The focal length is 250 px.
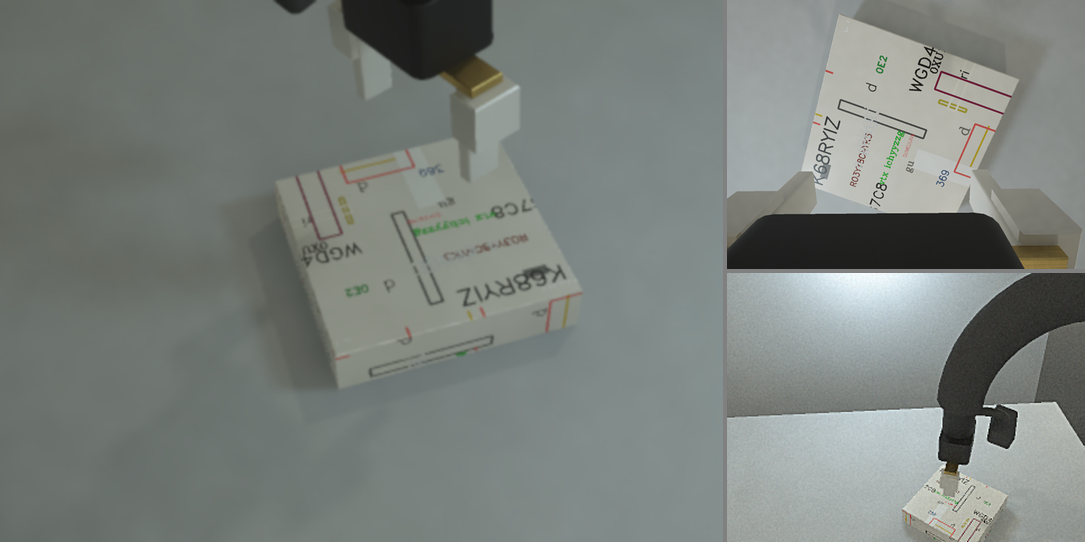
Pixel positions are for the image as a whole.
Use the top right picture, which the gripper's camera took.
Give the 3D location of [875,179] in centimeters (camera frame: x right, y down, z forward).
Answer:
(-2.7, 3.9, 22.2)

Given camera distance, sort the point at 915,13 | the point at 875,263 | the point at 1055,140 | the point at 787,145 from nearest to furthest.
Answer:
1. the point at 875,263
2. the point at 915,13
3. the point at 1055,140
4. the point at 787,145

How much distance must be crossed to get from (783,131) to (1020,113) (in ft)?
0.746

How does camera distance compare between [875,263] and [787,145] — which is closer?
[875,263]

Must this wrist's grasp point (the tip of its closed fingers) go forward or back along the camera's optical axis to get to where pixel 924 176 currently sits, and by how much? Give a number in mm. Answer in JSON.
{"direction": "forward", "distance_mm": 81}

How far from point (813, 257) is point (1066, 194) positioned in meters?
0.266

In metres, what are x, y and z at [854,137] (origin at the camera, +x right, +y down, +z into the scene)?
(-0.043, 0.003, 0.212)

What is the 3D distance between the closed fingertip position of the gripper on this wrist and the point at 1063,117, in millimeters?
181

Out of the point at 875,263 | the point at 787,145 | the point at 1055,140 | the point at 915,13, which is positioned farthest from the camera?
the point at 787,145

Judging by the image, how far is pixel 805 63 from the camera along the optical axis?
23.1 cm

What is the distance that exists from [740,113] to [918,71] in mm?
184

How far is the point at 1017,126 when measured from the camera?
0.233m

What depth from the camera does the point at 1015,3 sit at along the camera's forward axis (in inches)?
8.10

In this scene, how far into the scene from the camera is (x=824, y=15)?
0.219m

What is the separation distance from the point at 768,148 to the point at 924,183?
0.164 metres

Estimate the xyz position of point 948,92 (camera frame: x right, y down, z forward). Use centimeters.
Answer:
(3.3, -3.3, 19.6)

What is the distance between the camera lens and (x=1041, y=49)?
0.214 metres

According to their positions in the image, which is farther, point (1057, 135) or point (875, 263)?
point (1057, 135)

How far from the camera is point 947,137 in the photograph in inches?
8.12

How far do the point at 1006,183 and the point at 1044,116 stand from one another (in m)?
0.072

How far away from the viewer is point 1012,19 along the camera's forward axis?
0.686 feet

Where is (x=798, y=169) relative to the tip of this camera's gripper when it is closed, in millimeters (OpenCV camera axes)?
(-104, 8, 126)

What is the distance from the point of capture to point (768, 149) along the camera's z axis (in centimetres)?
25.8

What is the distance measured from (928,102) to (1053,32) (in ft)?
0.395

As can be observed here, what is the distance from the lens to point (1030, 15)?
0.680 ft

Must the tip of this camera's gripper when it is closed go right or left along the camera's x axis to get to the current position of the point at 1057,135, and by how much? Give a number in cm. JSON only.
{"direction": "right", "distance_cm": 14.7}
